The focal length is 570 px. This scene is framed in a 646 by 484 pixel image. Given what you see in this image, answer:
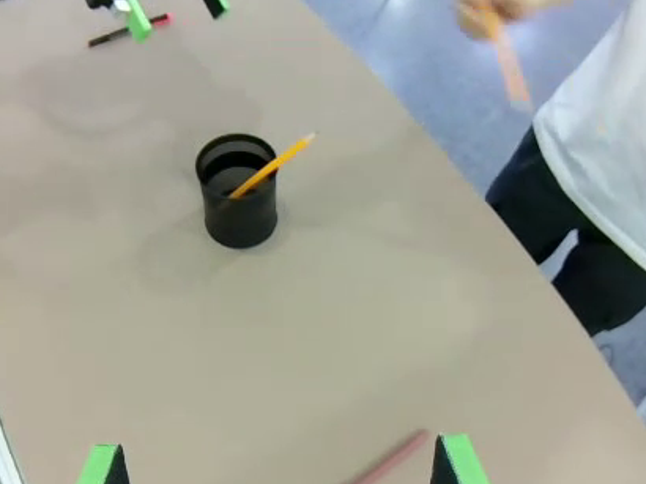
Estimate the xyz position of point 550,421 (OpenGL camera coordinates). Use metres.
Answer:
(0.243, -0.183, -0.550)

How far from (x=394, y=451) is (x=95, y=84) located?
61.5 cm

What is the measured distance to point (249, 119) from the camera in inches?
28.41

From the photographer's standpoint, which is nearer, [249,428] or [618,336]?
[249,428]

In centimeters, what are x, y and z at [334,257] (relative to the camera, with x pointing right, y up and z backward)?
(1.3, -1.7, -62.8)

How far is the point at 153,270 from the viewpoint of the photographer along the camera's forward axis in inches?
23.75

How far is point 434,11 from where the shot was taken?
2.417m

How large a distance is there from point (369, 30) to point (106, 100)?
1793 mm

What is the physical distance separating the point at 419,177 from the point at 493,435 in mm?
317

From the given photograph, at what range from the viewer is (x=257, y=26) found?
0.821m

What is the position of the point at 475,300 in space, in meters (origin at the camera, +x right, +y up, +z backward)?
(0.168, -0.062, -0.615)

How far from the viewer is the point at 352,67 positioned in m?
0.785

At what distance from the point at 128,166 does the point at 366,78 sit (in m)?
0.343

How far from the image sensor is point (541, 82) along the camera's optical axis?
2.241 m

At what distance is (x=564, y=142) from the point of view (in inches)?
30.82

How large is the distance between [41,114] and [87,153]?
11.3cm

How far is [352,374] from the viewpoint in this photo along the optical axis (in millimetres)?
562

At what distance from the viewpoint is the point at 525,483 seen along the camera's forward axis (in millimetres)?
516

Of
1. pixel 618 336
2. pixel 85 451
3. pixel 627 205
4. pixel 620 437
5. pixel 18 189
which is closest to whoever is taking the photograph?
pixel 85 451

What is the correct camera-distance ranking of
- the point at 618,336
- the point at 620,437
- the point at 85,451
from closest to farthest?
the point at 85,451
the point at 620,437
the point at 618,336

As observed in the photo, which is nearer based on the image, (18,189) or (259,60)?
(18,189)

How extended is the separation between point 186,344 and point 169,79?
386mm
